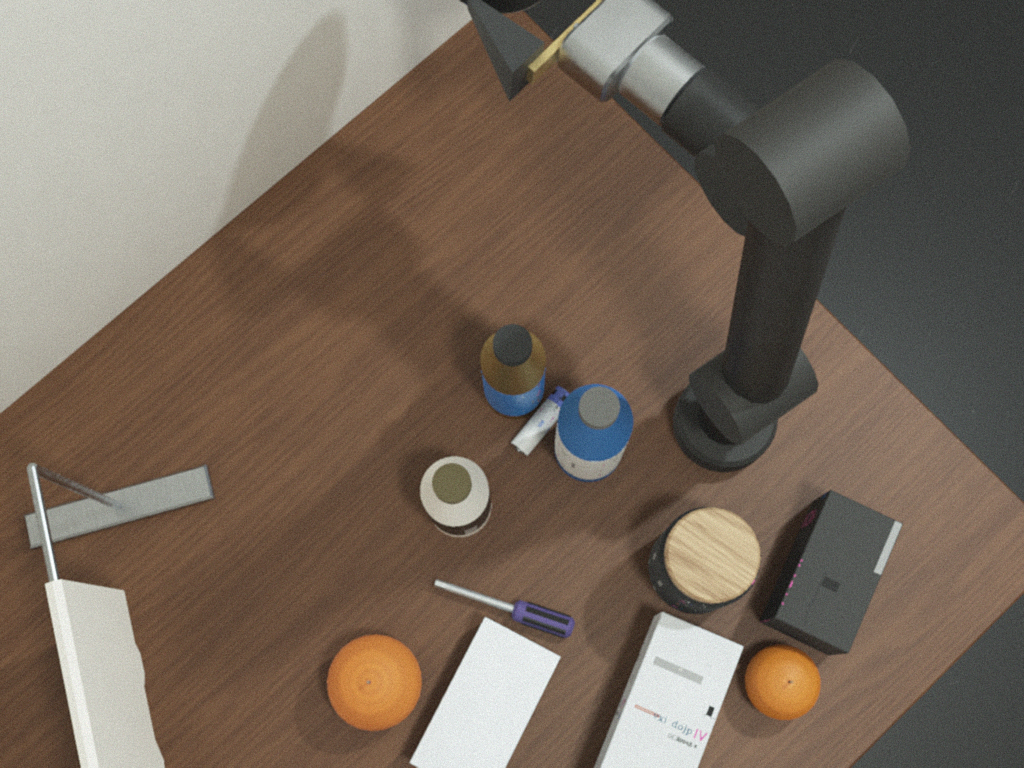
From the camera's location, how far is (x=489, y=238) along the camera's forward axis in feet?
3.84

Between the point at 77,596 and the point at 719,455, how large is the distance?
1.701 ft

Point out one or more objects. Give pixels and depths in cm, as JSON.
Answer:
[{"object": "battery", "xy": [540, 422], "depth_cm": 111.2}, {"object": "bottle", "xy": [456, 496], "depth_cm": 98.4}]

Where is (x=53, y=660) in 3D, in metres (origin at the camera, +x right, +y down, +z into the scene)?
(-0.385, 0.232, 1.088)

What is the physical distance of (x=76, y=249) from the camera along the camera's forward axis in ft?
3.33

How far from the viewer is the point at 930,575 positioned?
1.10 meters

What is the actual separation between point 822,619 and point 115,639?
0.54m

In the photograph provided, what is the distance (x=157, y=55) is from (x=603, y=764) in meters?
0.62

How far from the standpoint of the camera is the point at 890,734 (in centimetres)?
167.4

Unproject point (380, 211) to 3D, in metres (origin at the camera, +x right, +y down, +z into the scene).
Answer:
(-0.119, -0.157, 1.176)

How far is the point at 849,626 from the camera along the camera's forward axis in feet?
3.34

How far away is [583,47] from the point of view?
0.84m

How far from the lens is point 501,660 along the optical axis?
1.04 metres

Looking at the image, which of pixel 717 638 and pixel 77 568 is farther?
pixel 77 568

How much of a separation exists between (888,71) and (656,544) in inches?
43.38

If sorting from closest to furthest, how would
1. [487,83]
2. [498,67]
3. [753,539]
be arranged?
[498,67] → [753,539] → [487,83]

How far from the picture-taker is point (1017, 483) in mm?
1747

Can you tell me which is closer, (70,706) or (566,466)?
(70,706)
